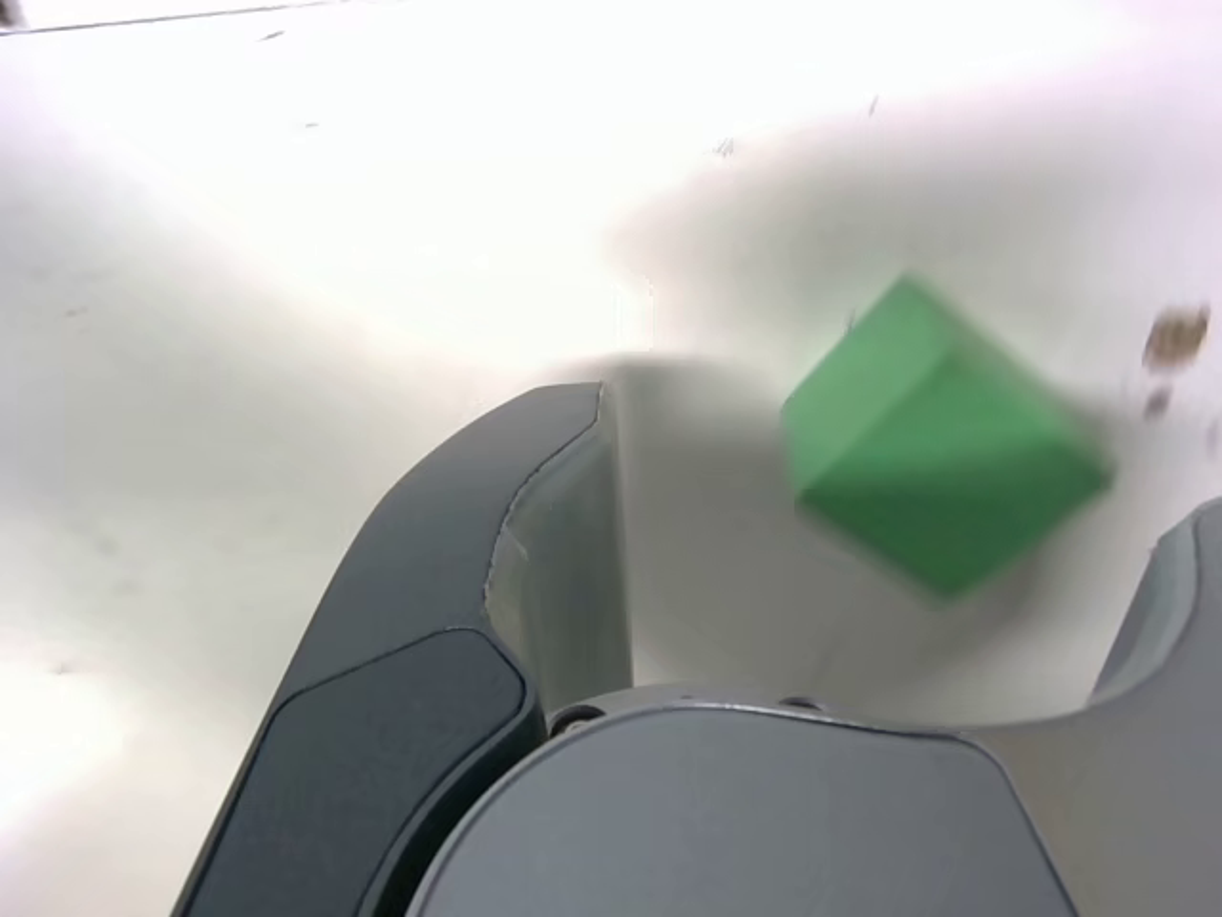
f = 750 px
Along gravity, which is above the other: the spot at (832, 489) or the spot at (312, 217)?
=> The spot at (832, 489)
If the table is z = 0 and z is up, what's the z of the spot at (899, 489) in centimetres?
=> 3.7 cm
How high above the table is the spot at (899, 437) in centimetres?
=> 3.6 cm
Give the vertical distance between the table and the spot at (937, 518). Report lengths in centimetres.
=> 3.7 cm
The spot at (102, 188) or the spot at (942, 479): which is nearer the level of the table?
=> The spot at (102, 188)
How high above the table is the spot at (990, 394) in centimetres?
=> 3.7 cm
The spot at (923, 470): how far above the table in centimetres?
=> 3.7 cm
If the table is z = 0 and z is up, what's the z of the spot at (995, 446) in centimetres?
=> 3.7 cm
